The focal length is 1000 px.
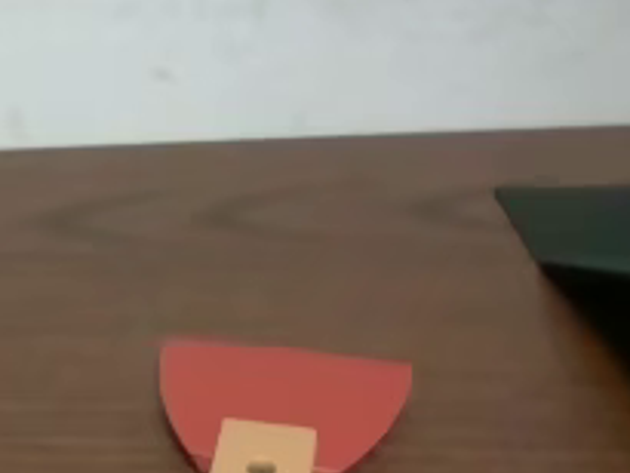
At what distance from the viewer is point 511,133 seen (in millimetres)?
646

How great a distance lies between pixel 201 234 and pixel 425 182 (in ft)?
0.450

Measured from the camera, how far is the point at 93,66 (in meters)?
0.588

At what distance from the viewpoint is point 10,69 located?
0.580 meters

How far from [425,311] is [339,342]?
0.048 meters

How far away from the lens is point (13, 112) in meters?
0.592

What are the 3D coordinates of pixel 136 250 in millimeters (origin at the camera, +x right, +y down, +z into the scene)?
(-90, 7, 497)

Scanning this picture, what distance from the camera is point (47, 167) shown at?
57.8 centimetres

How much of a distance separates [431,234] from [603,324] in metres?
0.099

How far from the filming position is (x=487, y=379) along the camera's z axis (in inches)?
16.58

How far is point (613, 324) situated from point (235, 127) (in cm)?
25.8

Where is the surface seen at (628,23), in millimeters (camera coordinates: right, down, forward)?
(174, -121, 635)

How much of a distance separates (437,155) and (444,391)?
0.232 meters

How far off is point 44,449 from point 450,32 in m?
0.369

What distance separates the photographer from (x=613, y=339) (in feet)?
1.485

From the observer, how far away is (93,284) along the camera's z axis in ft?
1.533

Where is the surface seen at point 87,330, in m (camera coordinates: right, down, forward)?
(-0.101, 0.041, 0.432)

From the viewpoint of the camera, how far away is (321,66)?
2.011 feet
